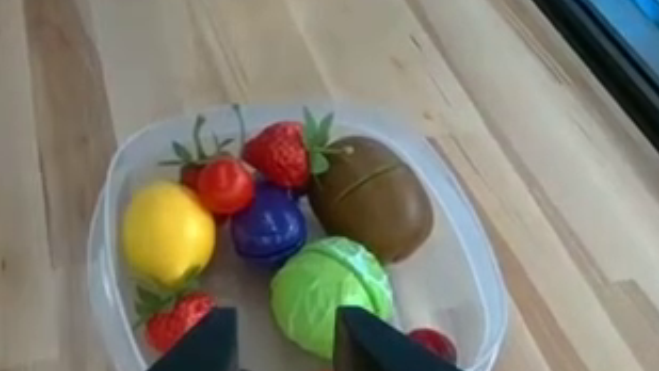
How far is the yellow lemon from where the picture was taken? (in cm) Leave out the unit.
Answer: 31.0
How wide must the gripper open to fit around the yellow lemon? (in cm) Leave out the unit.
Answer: 4.2
